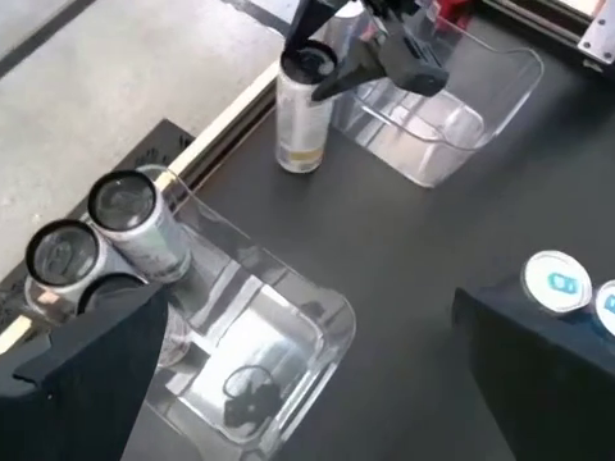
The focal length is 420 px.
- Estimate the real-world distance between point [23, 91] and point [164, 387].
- I'd say 159.6 cm.
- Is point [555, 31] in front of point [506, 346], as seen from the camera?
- No
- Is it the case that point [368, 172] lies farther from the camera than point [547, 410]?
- Yes
